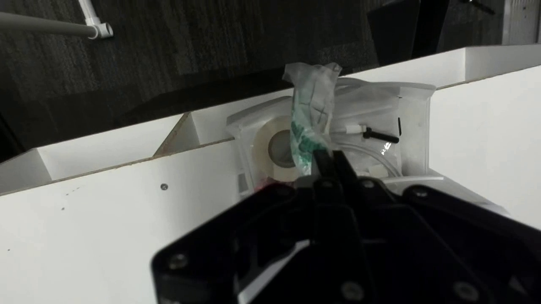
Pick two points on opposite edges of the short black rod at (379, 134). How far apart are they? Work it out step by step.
Real span ≈ 3.3 cm
Opposite edges: (363, 132), (399, 138)
Span in the image = √((399 - 363)² + (138 - 132)²) = 36 px
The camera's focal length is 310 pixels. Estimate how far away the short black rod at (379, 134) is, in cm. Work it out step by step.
Distance = focal length · real span / span in the image = 310 · 3.3 / 36 = 28.4 cm
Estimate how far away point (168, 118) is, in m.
0.610
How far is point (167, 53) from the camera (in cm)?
103.6
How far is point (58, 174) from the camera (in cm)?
61.6
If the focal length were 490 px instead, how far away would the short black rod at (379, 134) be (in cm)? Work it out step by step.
Distance = focal length · real span / span in the image = 490 · 3.3 / 36 = 44.9 cm
